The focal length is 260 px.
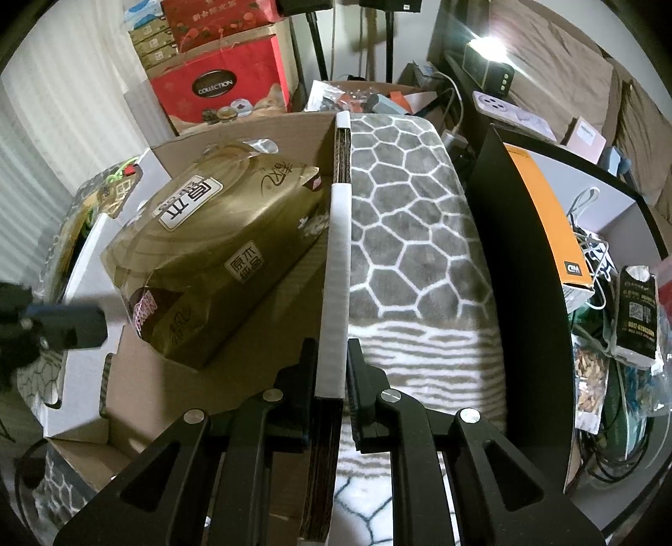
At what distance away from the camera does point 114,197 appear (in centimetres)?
18.0

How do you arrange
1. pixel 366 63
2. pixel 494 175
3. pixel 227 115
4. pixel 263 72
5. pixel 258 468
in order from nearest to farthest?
pixel 258 468 < pixel 494 175 < pixel 263 72 < pixel 227 115 < pixel 366 63

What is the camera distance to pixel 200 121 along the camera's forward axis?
20.86 inches

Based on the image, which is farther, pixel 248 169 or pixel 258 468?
pixel 248 169

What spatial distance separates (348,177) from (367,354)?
3.76 inches

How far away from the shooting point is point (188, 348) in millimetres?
113

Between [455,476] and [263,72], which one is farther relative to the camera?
[263,72]

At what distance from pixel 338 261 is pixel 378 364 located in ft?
0.241

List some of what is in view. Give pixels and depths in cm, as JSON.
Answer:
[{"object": "open cardboard box", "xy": [269, 126], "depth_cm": 16.1}, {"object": "orange box", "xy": [546, 202], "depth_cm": 12.3}, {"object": "large gold tissue pack", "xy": [219, 252], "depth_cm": 10.9}, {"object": "grey honeycomb blanket", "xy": [419, 210], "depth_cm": 18.3}, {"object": "red gift box", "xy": [219, 87], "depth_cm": 45.1}]

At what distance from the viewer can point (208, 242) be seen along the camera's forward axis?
0.350 feet

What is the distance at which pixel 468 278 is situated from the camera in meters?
0.155

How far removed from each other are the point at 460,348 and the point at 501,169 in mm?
131

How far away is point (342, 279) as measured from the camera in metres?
0.091

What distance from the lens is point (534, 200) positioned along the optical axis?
123 mm

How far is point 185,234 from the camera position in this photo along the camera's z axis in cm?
10.5

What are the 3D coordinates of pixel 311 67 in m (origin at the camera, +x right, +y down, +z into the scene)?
(-0.068, -0.798, 0.733)

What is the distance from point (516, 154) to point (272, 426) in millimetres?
239

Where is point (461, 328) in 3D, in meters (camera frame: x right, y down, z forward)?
(0.080, 0.030, 0.141)
